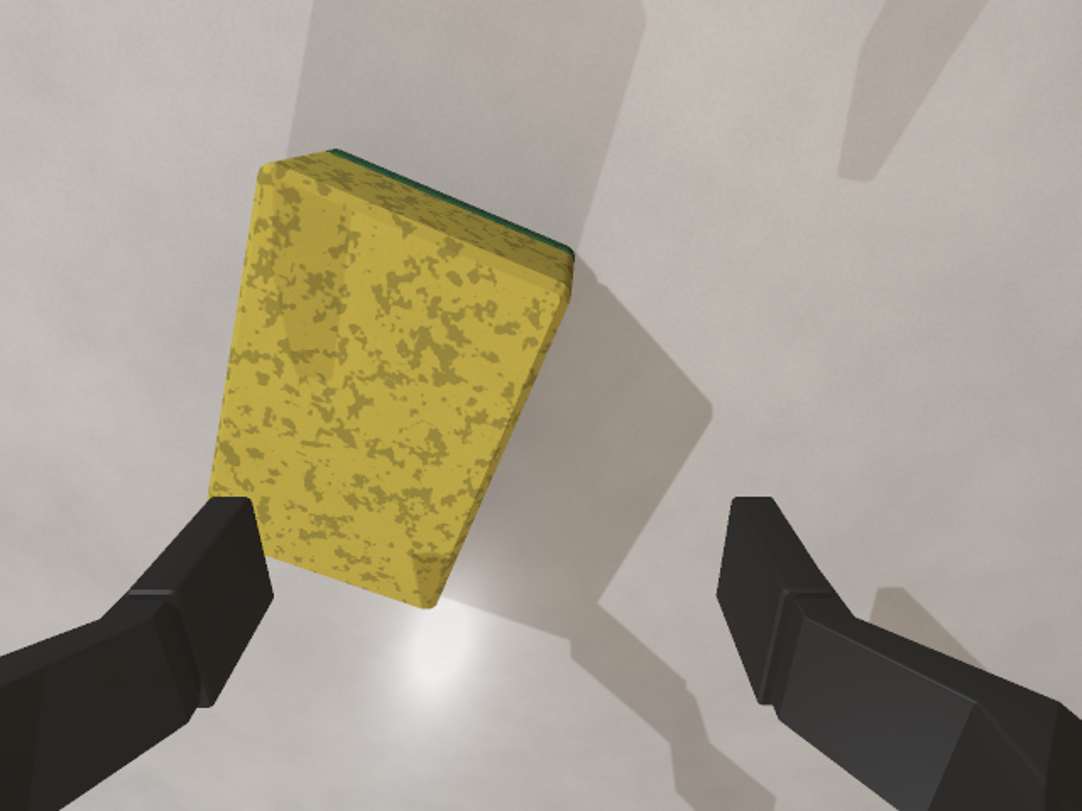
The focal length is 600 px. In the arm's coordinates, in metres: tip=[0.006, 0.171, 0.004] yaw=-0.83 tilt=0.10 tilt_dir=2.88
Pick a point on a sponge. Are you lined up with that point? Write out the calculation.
Sponge: at (377, 369)
Where the gripper would land: (523, 414)
Gap right in the picture: about -0.026 m
Gap up in the picture: about 0.028 m
Picture right, in the arm's axes = (cos(yaw), sin(yaw)) = (cos(-0.83), sin(-0.83)) = (0.675, -0.738)
Picture up, in the arm's axes = (-sin(yaw), cos(yaw)) = (0.738, 0.675)
Move = gap right * picture right + gap up * picture up = -0.026 * (0.675, -0.738) + 0.028 * (0.738, 0.675) = (0.003, 0.038) m
Target = tip + move = (0.006, 0.171) + (0.003, 0.038) = (0.009, 0.209) m
Distance to move = sqrt(0.003^2 + 0.038^2) = 0.038 m
Lined up (within 0.02 m)? 0.038 >= 0.02, so no
